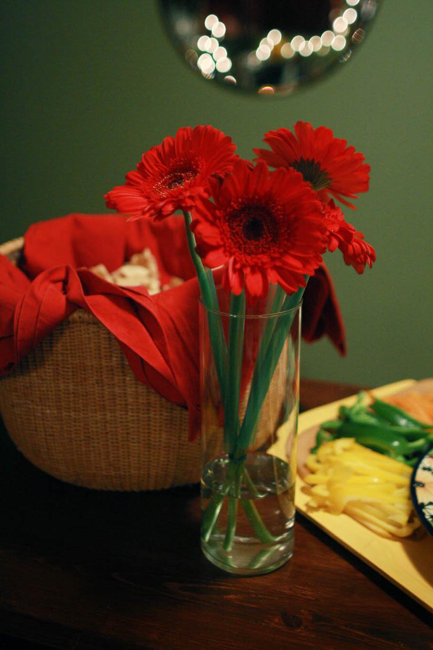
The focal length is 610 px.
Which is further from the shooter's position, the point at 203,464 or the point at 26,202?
the point at 26,202

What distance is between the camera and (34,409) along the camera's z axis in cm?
73

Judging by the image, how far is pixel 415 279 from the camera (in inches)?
59.4

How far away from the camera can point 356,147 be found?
1470 millimetres

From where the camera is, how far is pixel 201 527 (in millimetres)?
660

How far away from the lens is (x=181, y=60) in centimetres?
152

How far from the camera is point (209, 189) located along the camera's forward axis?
485 mm

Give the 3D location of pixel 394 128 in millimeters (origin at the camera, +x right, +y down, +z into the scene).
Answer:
(411, -454, 1415)

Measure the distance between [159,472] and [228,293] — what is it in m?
0.27

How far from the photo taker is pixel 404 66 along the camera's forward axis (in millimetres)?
1370

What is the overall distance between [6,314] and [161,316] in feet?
0.58

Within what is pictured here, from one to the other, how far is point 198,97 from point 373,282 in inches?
25.1

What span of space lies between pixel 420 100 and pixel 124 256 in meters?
0.81

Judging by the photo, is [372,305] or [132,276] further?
[372,305]

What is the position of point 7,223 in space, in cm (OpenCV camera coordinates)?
(-61, -30, 179)

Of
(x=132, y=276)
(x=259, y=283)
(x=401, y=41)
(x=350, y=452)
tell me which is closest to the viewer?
(x=259, y=283)

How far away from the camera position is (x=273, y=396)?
61cm

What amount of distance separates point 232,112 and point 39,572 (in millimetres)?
1195

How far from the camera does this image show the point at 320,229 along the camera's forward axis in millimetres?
472

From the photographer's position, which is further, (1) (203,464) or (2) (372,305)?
(2) (372,305)

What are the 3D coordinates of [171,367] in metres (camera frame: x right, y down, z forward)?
(-0.05, 0.05, 0.66)

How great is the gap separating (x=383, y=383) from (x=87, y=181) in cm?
97

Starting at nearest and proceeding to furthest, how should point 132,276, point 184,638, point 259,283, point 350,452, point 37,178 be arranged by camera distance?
point 259,283
point 184,638
point 350,452
point 132,276
point 37,178
